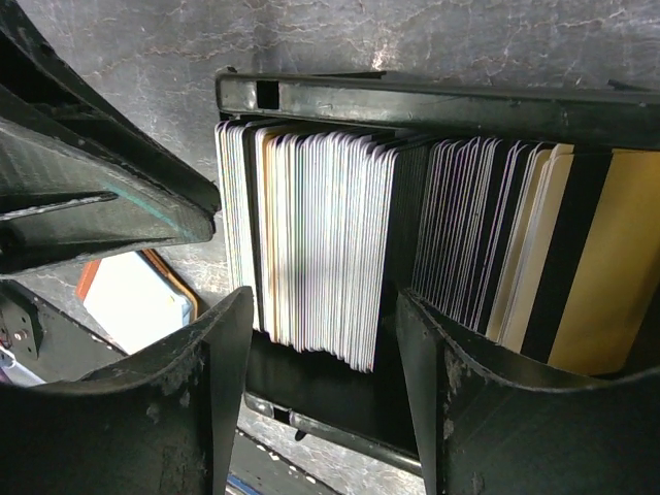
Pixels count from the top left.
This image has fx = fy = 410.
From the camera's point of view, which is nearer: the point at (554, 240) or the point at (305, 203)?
the point at (554, 240)

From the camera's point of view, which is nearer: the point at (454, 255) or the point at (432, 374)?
the point at (432, 374)

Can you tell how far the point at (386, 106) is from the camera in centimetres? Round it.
10 cm

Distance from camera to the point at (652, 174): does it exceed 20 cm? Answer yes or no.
no

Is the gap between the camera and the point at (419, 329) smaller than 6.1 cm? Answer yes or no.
no

